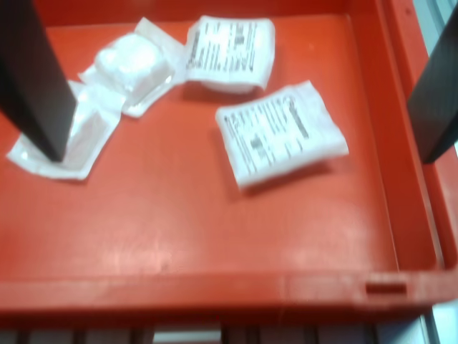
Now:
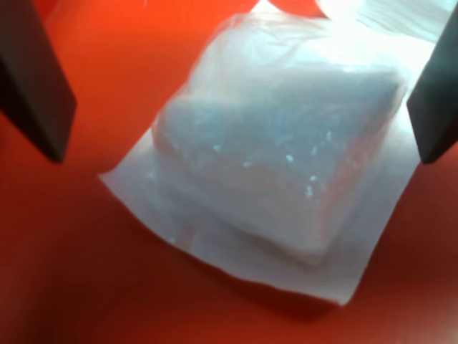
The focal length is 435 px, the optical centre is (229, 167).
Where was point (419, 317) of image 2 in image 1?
[106, 179]
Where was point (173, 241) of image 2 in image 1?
[34, 171]
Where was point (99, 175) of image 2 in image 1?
[5, 154]
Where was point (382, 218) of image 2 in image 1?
[97, 154]
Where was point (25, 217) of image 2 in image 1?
out of view
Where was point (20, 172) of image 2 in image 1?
out of view
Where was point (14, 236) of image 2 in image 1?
out of view
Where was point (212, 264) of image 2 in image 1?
[47, 176]
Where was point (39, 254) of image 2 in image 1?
out of view
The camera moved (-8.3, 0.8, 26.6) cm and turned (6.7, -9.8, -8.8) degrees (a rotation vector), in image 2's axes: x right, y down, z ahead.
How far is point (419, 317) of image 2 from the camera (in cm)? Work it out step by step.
Same point in image 1: (106, 179)
Lens distortion: small
With the camera's turn undone = (106, 179) rotated by (-6.7, 9.8, 8.8) degrees = (178, 216)
Shift in x = 178 - 419 = -241 px
Pixels from centre = 178 - 229 = -51 px
Depth = (focal length × move right - pixels from centre × move ahead) / shift = (435 × (-8.3) - (-51) × 26.6) / (-241) = (-3610.5 - (-1356.6)) / (-241) = -2253.9 / (-241) = 9.4 cm
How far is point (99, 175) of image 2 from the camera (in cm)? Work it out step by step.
Same point in image 1: (5, 154)
Lens distortion: small
With the camera's turn undone = (5, 154) rotated by (-6.7, 9.8, 8.8) degrees = (93, 178)
Shift in x = 93 - 99 = -6 px, too small to triangulate
Depth ≈ 12.5 cm
